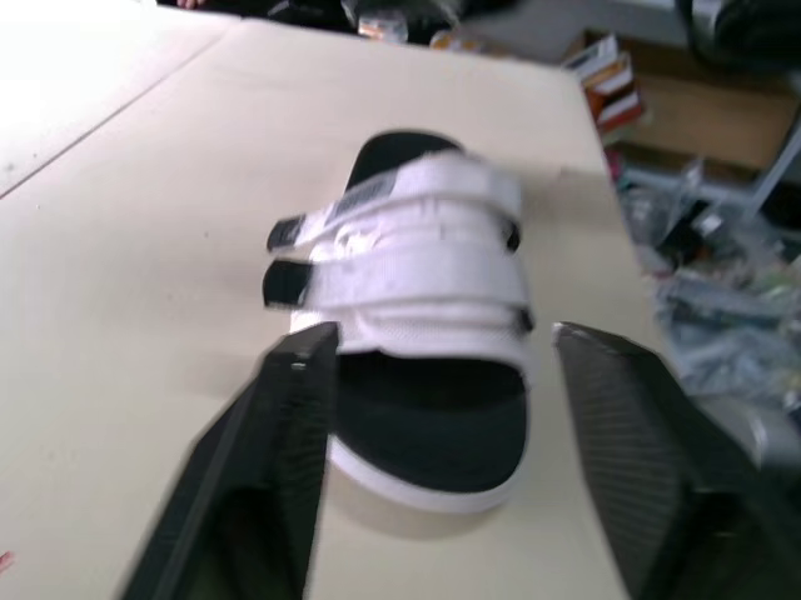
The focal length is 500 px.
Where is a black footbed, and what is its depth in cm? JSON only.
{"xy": [441, 424], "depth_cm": 16.9}
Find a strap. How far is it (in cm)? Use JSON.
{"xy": [434, 271], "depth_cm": 16.2}
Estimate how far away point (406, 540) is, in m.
0.154
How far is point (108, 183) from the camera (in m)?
0.272
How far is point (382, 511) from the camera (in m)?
0.160
